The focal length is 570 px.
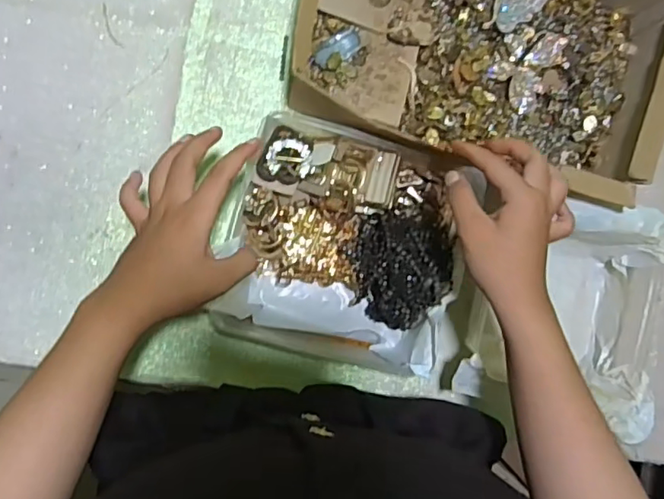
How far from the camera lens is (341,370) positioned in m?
0.562

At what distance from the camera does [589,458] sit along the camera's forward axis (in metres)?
0.371

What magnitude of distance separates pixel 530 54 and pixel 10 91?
1.586ft

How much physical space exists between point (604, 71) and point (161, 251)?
0.457 metres

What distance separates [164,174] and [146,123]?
0.460 ft

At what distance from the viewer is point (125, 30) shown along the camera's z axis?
0.535m

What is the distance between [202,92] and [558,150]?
0.349m

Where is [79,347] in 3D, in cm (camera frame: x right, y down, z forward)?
(-16.0, 6.2, 36.8)

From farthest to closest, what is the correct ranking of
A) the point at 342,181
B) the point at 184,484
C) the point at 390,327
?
the point at 390,327 > the point at 342,181 > the point at 184,484

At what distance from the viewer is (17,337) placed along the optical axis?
51.9 centimetres

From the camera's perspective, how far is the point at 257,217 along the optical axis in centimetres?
49.4

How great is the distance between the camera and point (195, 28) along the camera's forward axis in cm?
54.5

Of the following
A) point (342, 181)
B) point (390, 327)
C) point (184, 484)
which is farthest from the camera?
point (390, 327)

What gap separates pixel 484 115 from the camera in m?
0.542

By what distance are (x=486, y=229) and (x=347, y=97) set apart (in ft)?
0.732

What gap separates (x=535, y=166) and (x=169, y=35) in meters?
0.358

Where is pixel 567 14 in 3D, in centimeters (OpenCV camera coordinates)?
(23.2, -23.2, 55.0)

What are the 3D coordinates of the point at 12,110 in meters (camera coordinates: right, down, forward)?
(-0.288, -0.125, 0.524)

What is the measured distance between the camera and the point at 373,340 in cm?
54.1

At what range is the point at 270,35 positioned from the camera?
0.549m

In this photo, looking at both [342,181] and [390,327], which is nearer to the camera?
[342,181]

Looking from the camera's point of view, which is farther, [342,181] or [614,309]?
[614,309]

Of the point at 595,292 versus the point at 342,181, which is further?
the point at 595,292
